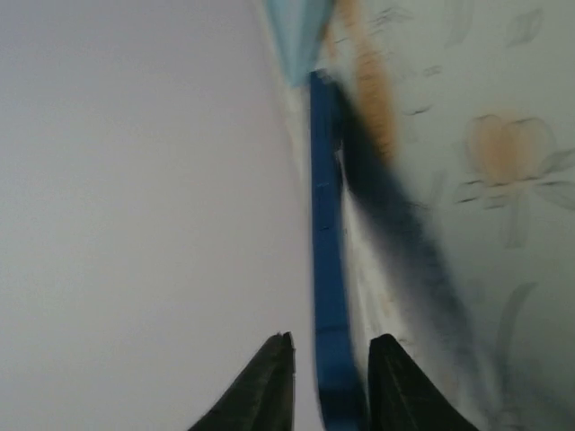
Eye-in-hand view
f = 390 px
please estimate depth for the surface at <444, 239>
approx. 9.9 centimetres
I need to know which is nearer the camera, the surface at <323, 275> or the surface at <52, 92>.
the surface at <323, 275>
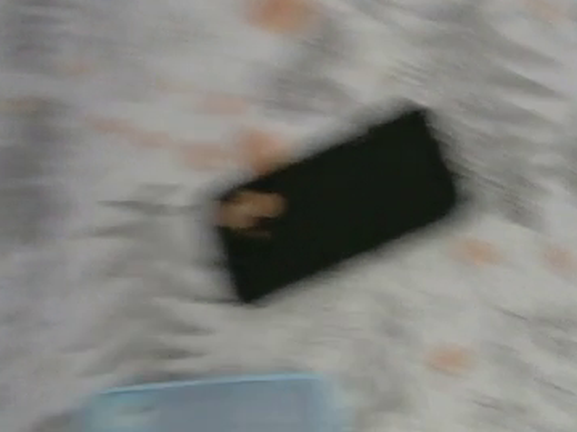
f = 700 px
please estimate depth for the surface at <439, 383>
approx. 36.6 centimetres
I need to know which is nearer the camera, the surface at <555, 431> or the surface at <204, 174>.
the surface at <555, 431>
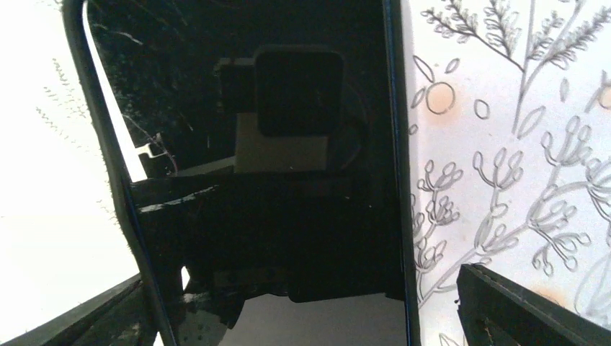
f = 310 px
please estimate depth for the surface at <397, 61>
approx. 8.6 centimetres
